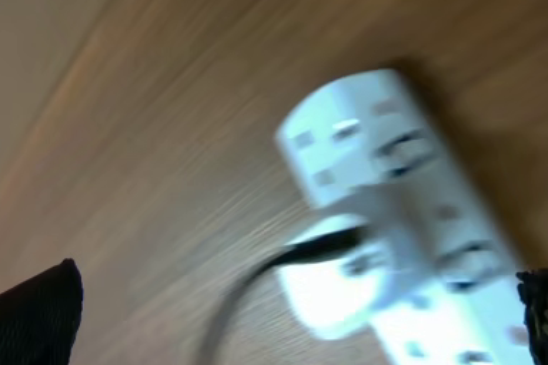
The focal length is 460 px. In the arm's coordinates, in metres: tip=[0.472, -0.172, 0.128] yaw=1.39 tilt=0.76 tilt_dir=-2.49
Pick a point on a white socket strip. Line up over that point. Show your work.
White socket strip: pixel (390, 283)
Going straight down, the gripper lands at: (470, 217)
Error right in the picture ≈ -0.018 m
Error up in the picture ≈ -0.022 m
Picture right, in the arm's axes = (cos(yaw), sin(yaw)) = (cos(1.39), sin(1.39)) = (0.180, 0.984)
Picture up, in the arm's axes = (-sin(yaw), cos(yaw)) = (-0.984, 0.180)
Move = error right × picture right + error up × picture up = -0.018 × (0.180, 0.984) + (-0.022) × (-0.984, 0.180) = (0.018, -0.022) m
Goal = tip + move = (0.472, -0.172) + (0.018, -0.022) = (0.490, -0.194) m
Length of the move = √(0.018² + (-0.022)²) = 0.028 m
Lined up before moving (within 0.02 m)? 0.028 ≥ 0.02, so no
